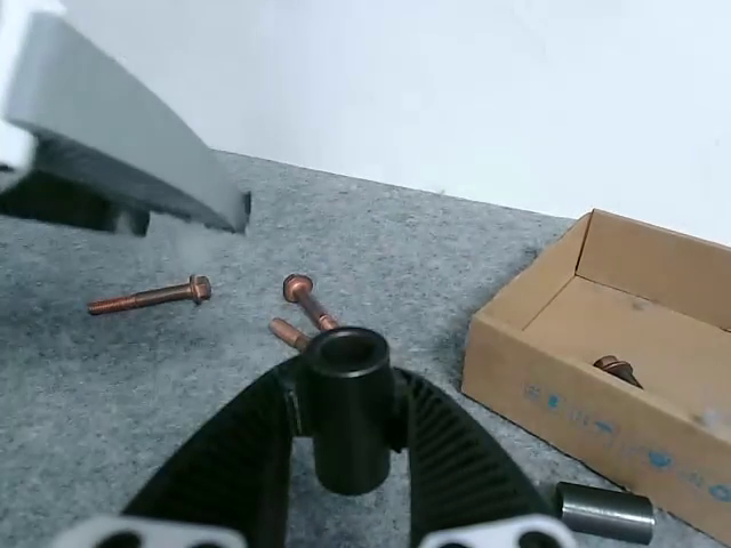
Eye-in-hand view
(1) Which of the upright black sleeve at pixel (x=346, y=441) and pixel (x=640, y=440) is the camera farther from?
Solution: pixel (x=640, y=440)
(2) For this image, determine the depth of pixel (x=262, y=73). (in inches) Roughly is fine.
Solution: ~20in
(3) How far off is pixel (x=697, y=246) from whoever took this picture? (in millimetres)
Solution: ~304mm
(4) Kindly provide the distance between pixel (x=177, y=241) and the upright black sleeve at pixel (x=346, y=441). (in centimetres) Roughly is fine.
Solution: ~33cm
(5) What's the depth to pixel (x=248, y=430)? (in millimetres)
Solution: ~100mm
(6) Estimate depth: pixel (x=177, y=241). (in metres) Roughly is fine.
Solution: ~0.41m
